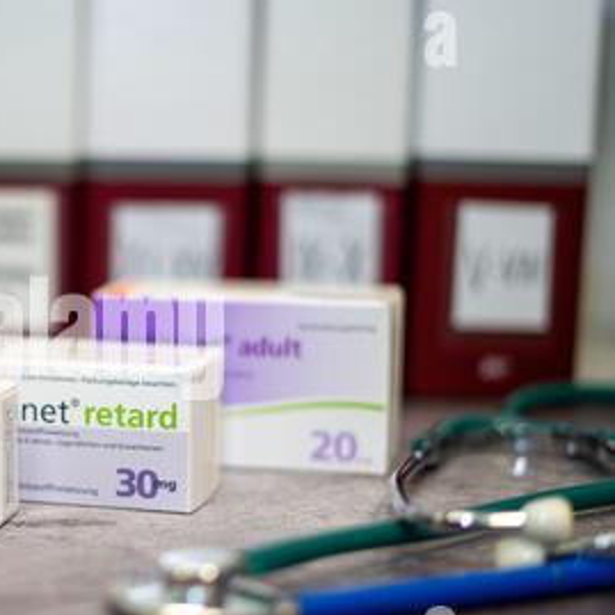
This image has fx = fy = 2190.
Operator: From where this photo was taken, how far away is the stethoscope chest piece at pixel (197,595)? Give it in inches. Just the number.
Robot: 24
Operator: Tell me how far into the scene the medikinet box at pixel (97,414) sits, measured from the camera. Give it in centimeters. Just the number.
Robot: 73
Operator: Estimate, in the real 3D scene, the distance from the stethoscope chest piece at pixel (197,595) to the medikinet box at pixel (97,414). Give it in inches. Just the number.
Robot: 5
